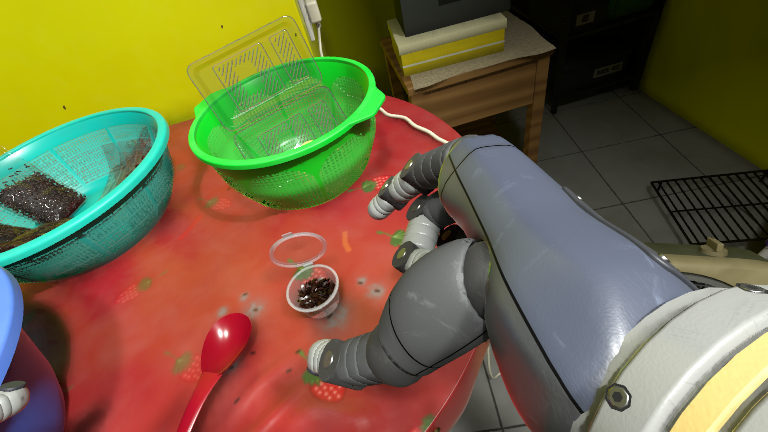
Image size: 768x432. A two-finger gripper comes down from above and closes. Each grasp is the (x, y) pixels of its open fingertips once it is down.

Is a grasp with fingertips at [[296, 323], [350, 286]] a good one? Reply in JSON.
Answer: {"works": true}

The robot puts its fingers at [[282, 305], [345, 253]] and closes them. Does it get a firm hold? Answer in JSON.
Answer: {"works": false, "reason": "slips"}

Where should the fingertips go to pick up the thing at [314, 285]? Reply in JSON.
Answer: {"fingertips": [[294, 317], [346, 283]]}

